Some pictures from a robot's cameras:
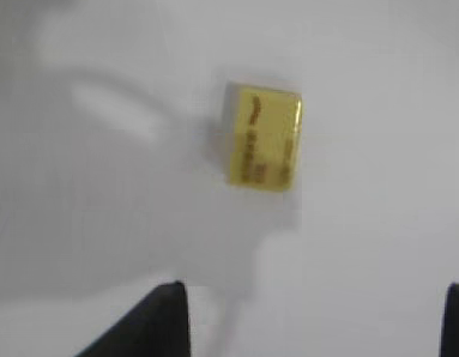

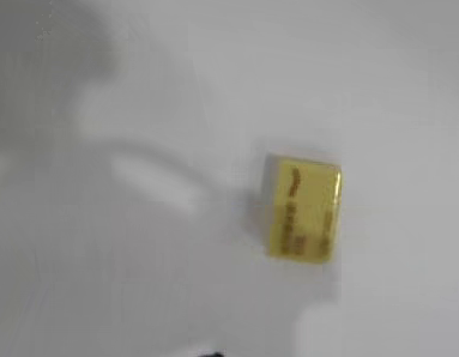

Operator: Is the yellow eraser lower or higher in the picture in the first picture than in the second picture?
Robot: Higher
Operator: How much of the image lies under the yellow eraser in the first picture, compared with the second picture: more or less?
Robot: More
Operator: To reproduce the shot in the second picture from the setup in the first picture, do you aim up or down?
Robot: Up
